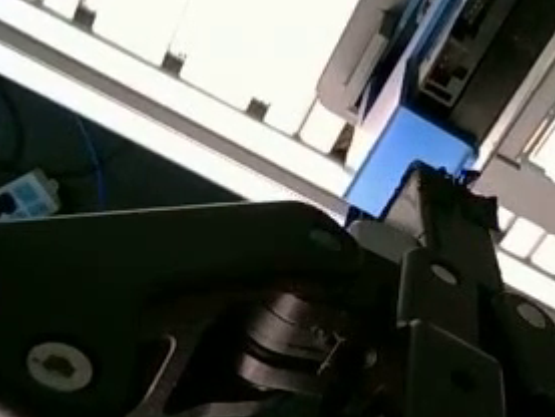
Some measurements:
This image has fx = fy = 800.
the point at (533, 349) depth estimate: 11.3 centimetres
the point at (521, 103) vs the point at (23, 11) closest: The point at (521, 103)
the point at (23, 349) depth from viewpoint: 7.6 centimetres
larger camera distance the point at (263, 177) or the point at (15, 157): The point at (15, 157)
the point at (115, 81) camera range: 35.6 centimetres
